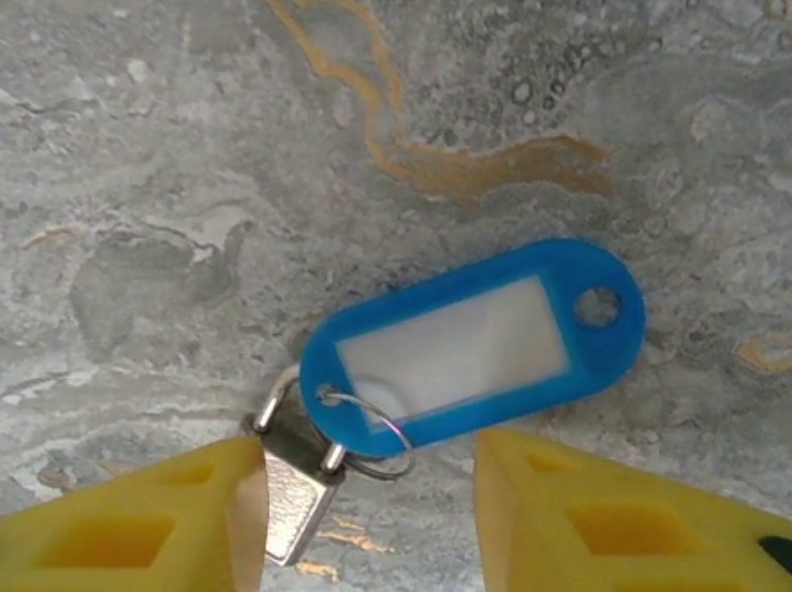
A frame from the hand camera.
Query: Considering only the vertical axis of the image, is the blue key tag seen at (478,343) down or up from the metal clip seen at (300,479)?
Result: Up
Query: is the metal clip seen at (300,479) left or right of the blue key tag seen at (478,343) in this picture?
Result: Left
